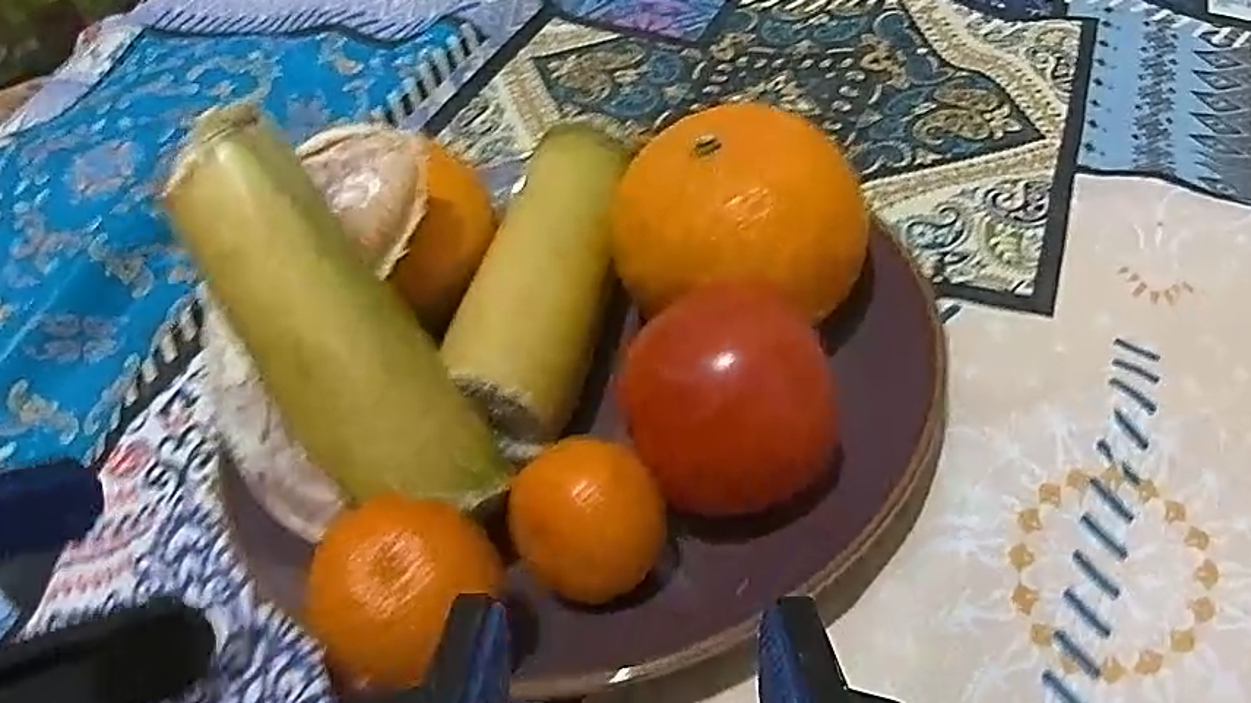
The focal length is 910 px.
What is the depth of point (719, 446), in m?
0.18
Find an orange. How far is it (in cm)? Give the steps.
Position in the image: (744, 193)
Opposite edges: (614, 206), (867, 215)
Size in the image = sqrt((867 - 614)^2 + (215 - 206)^2) = 253 px
Physical size: about 6.4 cm
Depth = focal length * physical size / size in the image = 910 * 6.4 / 253 = 23.0 cm
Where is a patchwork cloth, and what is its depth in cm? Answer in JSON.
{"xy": [1232, 557], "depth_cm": 17.9}
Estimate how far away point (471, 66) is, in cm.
35.5
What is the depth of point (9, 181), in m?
0.33
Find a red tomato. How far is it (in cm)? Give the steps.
Position in the image: (728, 405)
Opposite edges: (680, 299), (781, 501)
Size in the image = sqrt((781 - 680)^2 + (501 - 299)^2) = 226 px
Physical size: about 4.8 cm
Depth = focal length * physical size / size in the image = 910 * 4.8 / 226 = 19.3 cm
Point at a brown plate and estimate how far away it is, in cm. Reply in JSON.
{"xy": [721, 576], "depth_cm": 19.0}
